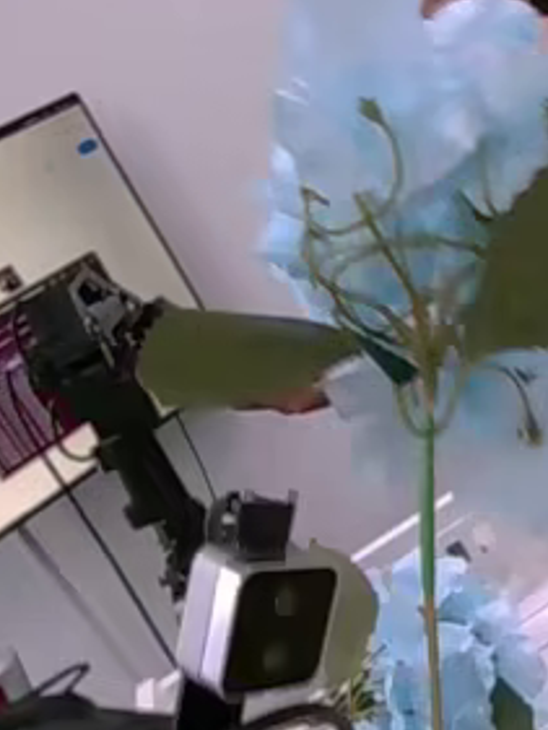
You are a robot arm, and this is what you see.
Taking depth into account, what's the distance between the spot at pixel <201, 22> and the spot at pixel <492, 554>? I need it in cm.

175.8 cm

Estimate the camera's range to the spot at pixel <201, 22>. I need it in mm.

2276 mm

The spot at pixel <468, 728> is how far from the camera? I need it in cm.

54.7 cm

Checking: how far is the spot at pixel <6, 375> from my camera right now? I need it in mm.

2024 mm

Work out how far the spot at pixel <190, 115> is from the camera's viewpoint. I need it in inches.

90.8 in

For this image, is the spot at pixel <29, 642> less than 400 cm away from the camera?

Yes

